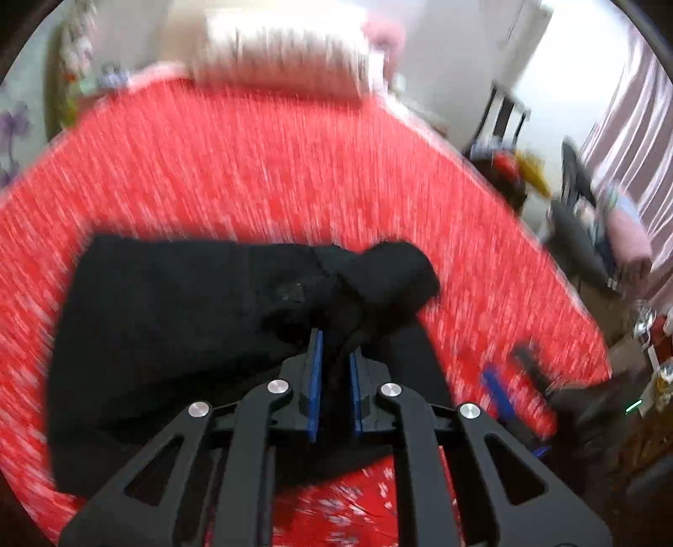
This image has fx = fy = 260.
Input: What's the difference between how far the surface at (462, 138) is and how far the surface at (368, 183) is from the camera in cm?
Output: 126.3
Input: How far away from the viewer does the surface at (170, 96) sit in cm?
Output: 57.4
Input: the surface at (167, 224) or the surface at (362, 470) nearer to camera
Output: surface at (362, 470)
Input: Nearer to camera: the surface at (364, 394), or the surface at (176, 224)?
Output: surface at (364, 394)
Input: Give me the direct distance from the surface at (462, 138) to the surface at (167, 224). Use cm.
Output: 219.3
